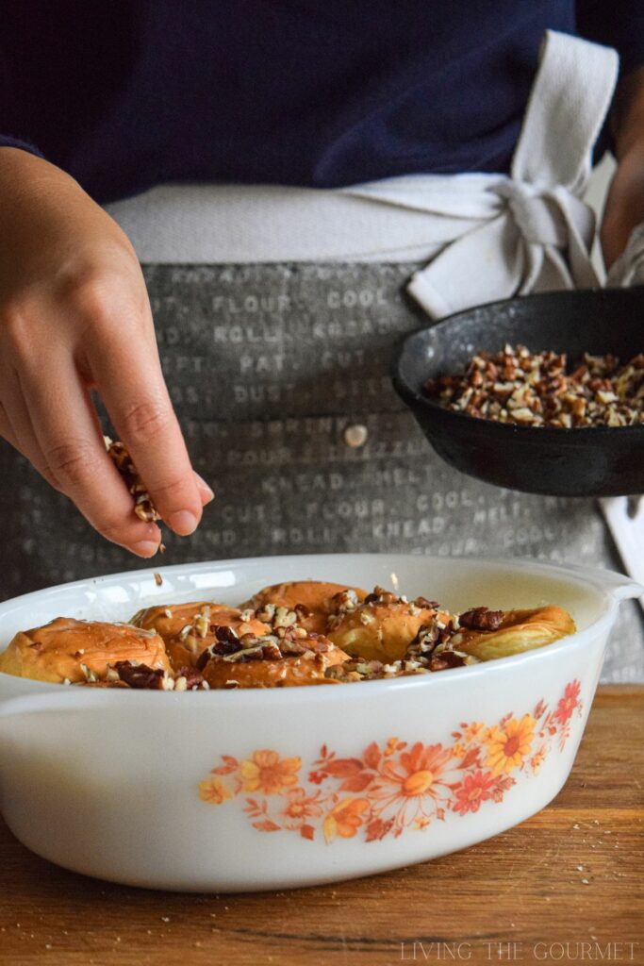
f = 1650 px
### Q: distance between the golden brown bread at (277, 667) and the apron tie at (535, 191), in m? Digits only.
0.473

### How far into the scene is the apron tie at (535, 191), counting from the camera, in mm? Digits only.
1063

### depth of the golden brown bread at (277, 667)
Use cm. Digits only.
70.4

